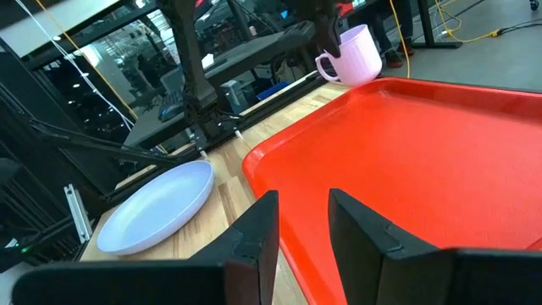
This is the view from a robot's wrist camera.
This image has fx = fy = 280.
What is the lateral distance, with direction, from the gripper tips to the red plastic tray @ [426, 146]?
A: 194 millimeters left
B: 194 millimeters right
B: 194 millimeters right
What is the lateral distance, with direction, from the gripper tips to the pink cup @ [358, 64]?
A: 139 millimeters right
B: 139 millimeters left
A: 139 millimeters right
how far up or down should you move the gripper, in its own frame, to line up on the pink cup @ [358, 64]?
A: 31 millimeters up
B: 31 millimeters down
A: 31 millimeters up
camera to the red plastic tray @ [426, 146] distance pls
A: 209 millimeters
B: 370 millimeters
B: 370 millimeters
